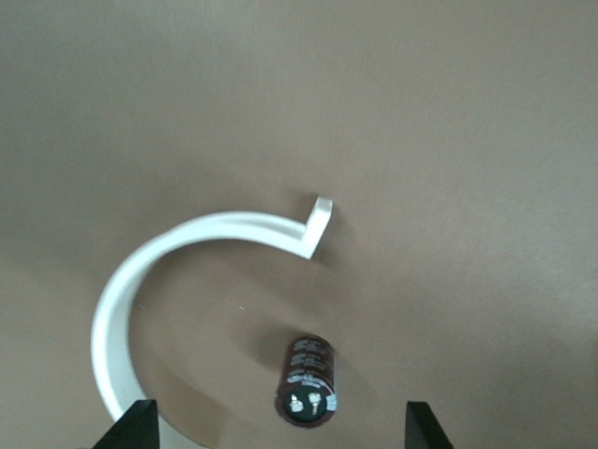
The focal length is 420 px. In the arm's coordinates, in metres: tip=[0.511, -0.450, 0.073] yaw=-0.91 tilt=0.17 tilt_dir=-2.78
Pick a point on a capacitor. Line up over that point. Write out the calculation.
Capacitor: at (307, 379)
Spot straight below the gripper: (289, 383)
Gap right in the picture ~ 0.008 m
Gap up in the picture ~ 0.002 m
Picture right, in the arm's axes = (cos(yaw), sin(yaw)) = (cos(-0.91), sin(-0.91)) = (0.614, -0.790)
Picture up, in the arm's axes = (-sin(yaw), cos(yaw)) = (0.790, 0.614)
Move = gap right * picture right + gap up * picture up = 0.008 * (0.614, -0.790) + 0.002 * (0.790, 0.614) = (0.006, -0.005) m
Target = tip + move = (0.511, -0.450) + (0.006, -0.005) = (0.517, -0.455) m
Distance to move = sqrt(0.006**2 + (-0.005)**2) = 0.008 m
Lined up to begin with (within 0.02 m)? 0.008 < 0.02, so yes
